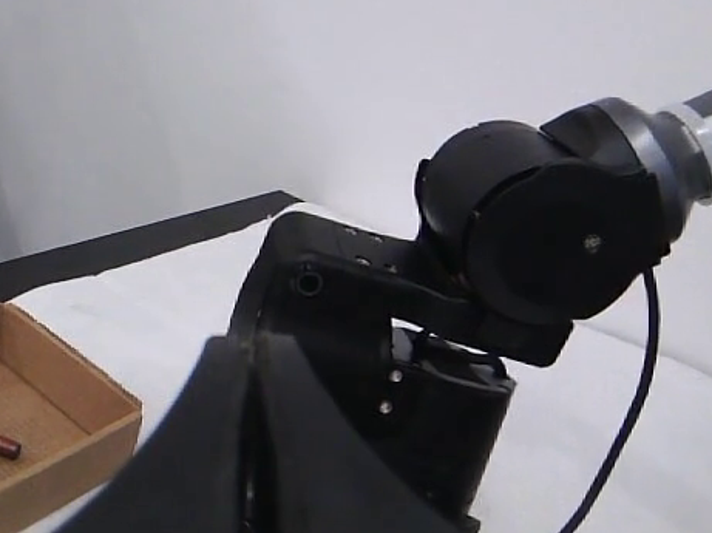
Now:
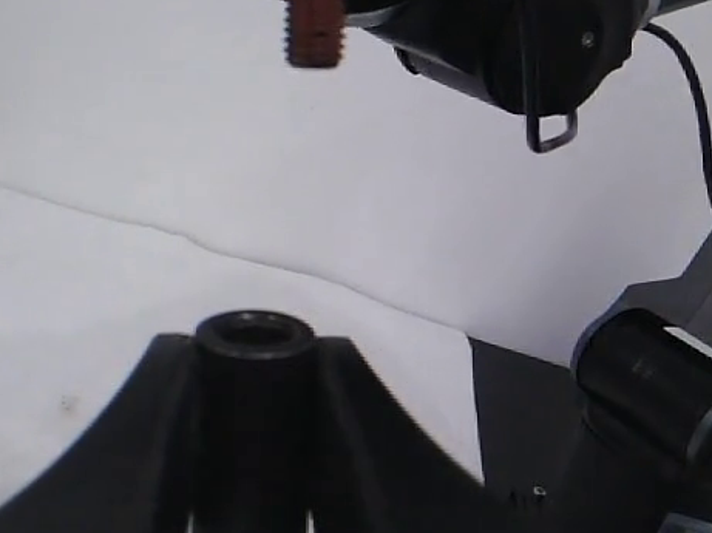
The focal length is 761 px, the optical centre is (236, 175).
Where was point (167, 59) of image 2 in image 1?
[536, 115]
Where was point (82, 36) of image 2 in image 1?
[451, 87]
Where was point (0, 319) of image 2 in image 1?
hidden
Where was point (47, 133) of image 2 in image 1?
[404, 175]
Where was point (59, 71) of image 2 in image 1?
[424, 119]
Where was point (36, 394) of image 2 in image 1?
hidden
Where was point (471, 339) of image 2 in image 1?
out of view
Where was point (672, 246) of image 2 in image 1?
out of view
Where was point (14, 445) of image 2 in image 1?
hidden
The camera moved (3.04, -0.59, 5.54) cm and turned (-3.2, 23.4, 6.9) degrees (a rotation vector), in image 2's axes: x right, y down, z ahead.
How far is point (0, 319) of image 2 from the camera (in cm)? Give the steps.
In image 1: hidden, so can't triangulate
Estimated depth ≈ 61.0 cm
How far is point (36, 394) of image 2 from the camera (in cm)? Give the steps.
In image 1: hidden, so can't triangulate
Estimated depth ≈ 52.8 cm
